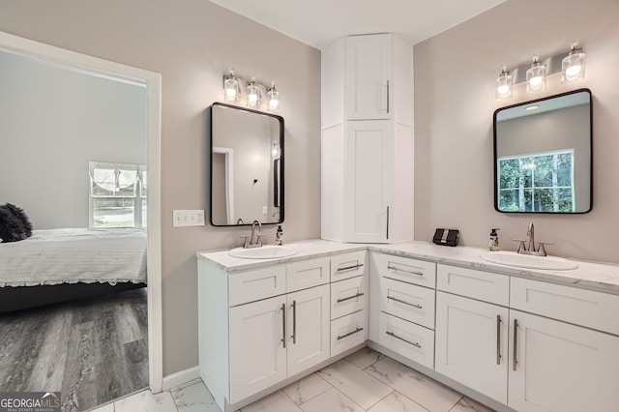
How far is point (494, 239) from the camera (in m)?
2.010
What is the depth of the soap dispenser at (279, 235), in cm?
230.9
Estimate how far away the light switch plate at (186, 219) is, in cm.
190.5
